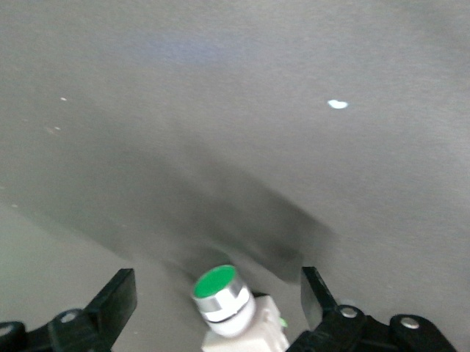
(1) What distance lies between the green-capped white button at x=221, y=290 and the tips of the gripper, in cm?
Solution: From the fingertips, the distance to the green-capped white button at x=221, y=290 comes to 2.5 cm.
